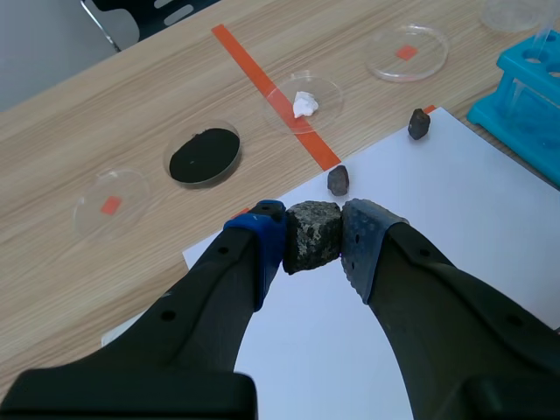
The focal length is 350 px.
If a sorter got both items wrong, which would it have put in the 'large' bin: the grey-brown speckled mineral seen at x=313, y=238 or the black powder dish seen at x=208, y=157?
the grey-brown speckled mineral

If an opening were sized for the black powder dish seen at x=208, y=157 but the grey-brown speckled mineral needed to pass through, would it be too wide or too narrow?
too wide

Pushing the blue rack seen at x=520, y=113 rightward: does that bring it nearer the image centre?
no

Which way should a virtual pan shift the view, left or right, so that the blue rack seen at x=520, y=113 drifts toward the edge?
left

